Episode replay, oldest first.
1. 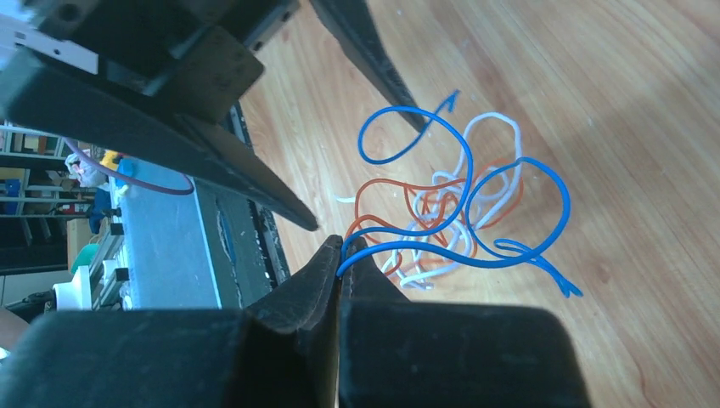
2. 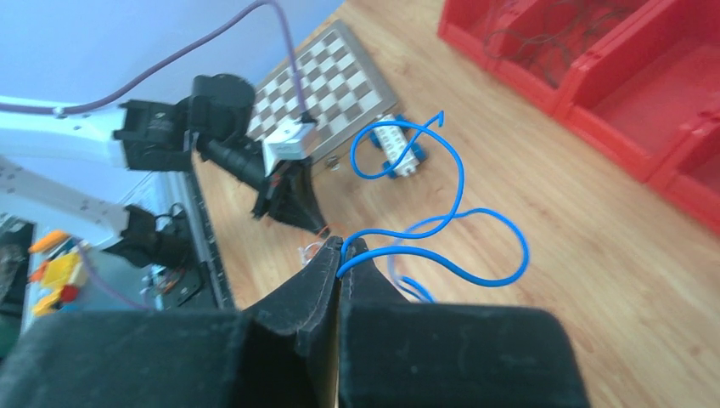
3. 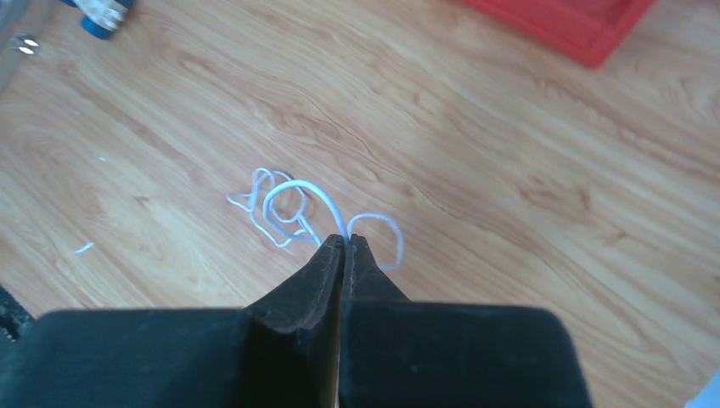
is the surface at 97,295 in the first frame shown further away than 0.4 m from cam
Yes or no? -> Yes
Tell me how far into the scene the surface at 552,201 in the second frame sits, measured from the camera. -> Estimated at 0.420 m.
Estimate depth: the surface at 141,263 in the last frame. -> Roughly 0.399 m.
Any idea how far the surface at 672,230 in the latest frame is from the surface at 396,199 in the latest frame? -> 0.214 m or so.
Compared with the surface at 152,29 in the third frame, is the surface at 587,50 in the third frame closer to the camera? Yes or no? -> Yes
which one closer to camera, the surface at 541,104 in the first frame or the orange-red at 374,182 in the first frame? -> The nearer one is the surface at 541,104 in the first frame.
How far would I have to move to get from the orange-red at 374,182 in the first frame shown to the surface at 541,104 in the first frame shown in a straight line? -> Just about 0.138 m.
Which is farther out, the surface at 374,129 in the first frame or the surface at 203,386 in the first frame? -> The surface at 374,129 in the first frame sits farther back.
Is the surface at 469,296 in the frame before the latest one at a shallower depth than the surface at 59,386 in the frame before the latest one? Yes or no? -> No
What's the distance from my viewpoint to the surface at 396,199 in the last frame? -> It's 0.329 m away.
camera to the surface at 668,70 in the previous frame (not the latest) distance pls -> I'd say 0.406 m.
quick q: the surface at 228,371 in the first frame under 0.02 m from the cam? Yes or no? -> No
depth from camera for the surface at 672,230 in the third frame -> The surface at 672,230 in the third frame sits about 0.275 m away.
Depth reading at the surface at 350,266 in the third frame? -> 0.108 m, roughly.
